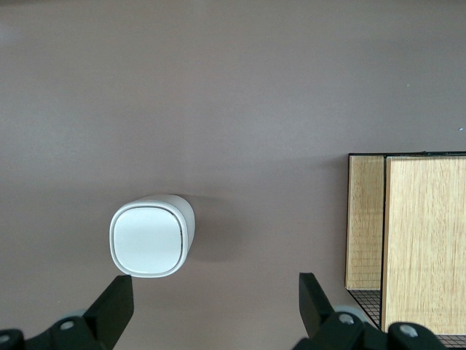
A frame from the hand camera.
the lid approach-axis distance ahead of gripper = 12.2 inches
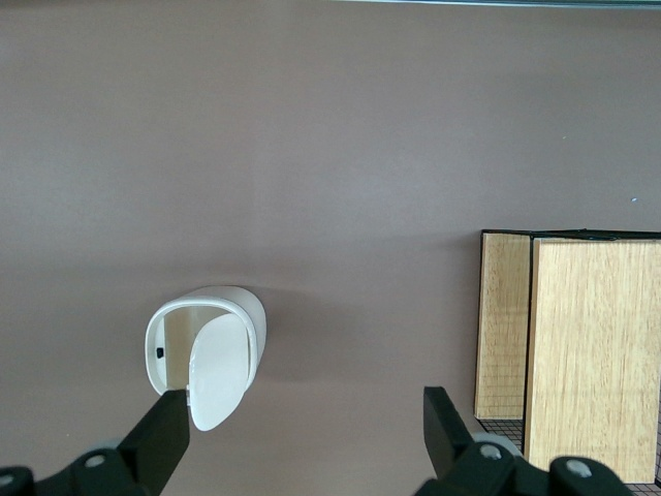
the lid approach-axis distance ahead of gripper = 9.4 inches
